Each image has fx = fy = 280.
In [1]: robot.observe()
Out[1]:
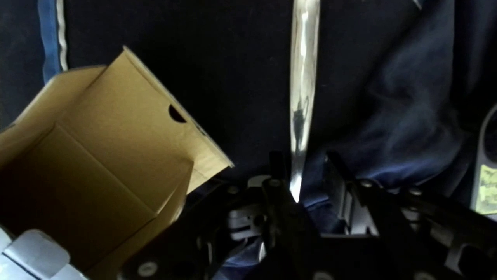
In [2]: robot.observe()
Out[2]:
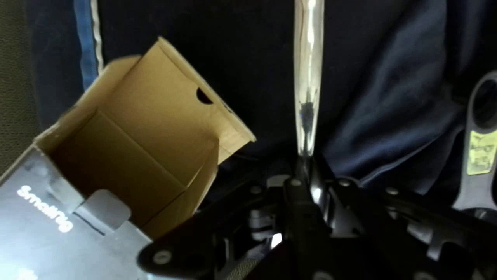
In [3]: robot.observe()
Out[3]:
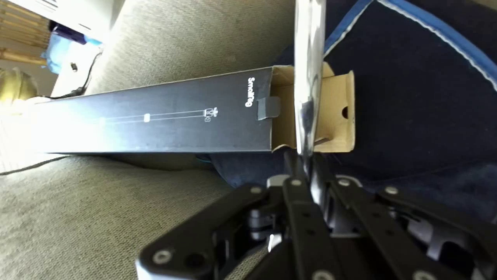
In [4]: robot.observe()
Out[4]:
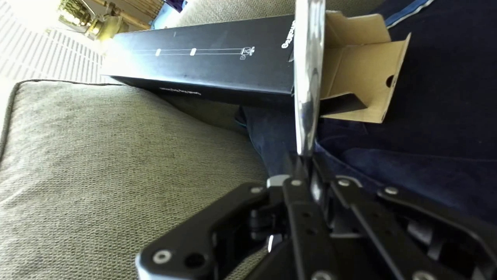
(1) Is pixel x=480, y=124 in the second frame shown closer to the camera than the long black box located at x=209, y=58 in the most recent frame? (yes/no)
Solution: Yes
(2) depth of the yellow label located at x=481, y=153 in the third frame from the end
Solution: 16.1 centimeters
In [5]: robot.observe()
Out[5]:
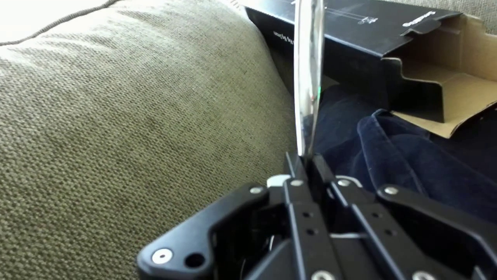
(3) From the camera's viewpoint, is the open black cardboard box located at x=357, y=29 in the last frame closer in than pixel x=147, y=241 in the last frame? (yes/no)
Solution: No
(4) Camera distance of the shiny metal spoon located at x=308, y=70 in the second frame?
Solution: 15.5 centimeters
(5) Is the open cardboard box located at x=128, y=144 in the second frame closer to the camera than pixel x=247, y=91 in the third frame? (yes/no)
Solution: Yes
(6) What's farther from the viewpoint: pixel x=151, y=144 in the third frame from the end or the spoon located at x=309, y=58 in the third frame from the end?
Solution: Pixel x=151, y=144 in the third frame from the end
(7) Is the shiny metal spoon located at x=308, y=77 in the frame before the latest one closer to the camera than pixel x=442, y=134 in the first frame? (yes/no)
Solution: Yes
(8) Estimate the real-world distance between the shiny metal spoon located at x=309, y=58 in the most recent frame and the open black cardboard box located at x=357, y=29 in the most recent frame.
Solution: 19.2 centimeters
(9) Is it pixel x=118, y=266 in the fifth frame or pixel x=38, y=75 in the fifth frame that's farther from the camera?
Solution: Pixel x=38, y=75 in the fifth frame
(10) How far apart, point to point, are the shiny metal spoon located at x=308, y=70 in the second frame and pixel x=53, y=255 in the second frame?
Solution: 17.2 centimeters
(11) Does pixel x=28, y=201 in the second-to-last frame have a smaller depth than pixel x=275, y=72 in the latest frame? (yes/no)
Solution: Yes
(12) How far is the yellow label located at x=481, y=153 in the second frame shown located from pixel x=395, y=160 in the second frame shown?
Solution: 4.8 centimeters
